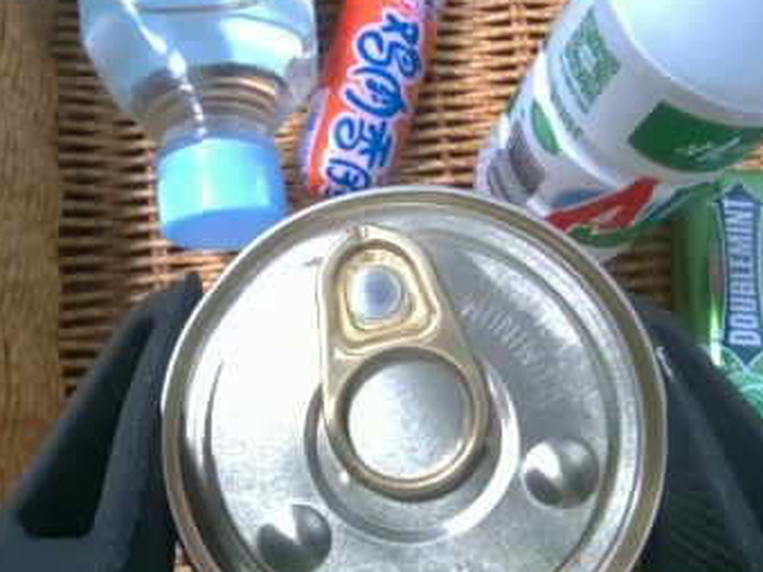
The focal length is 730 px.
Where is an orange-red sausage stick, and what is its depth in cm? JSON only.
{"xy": [372, 68], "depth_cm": 19.8}
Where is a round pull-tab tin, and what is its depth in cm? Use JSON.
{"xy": [415, 433], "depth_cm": 9.8}
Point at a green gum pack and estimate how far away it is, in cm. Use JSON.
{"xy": [746, 296], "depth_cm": 19.6}
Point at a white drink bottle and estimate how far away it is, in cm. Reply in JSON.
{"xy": [685, 68], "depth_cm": 12.2}
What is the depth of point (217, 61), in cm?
17.6
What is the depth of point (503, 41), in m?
0.24
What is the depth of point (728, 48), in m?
0.12
